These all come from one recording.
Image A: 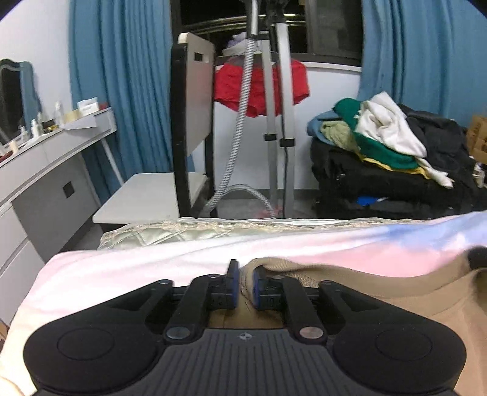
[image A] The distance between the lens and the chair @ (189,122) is 58.6 cm.
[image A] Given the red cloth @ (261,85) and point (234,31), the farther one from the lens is point (234,31).
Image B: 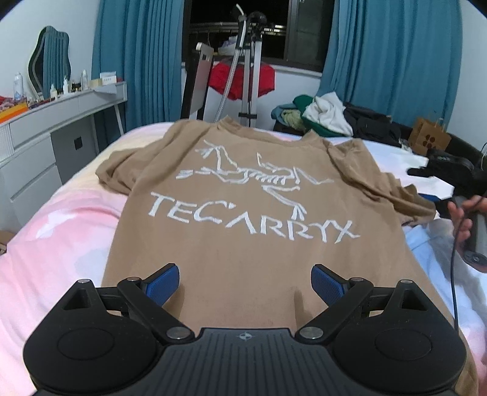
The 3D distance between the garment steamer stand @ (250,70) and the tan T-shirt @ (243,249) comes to 117.0 cm.
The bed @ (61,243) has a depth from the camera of 20.7 cm.
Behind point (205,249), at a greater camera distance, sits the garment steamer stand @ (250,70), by 85.8 cm.
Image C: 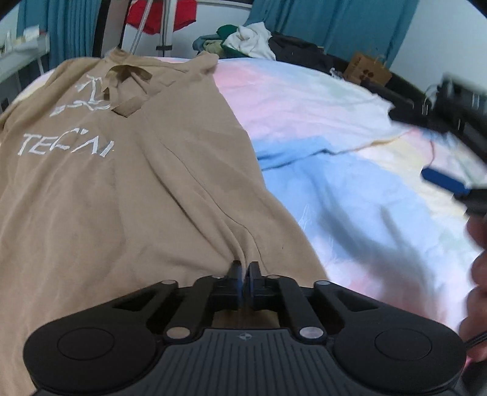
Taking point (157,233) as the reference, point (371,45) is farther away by 112.9 cm.
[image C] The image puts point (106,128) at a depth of 23.9 cm.
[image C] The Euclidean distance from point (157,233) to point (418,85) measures 209.9 cm.
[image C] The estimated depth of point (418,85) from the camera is 123.8 cm.
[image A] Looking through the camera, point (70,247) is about 116.7 cm away.
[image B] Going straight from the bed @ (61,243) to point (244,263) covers 22.0 cm.
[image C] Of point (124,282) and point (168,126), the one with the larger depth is point (168,126).
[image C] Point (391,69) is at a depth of 145.4 cm.
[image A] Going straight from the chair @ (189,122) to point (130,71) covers 90.2 cm.
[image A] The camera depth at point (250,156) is 126.7 cm.
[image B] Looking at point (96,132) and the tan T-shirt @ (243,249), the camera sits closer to the tan T-shirt @ (243,249).
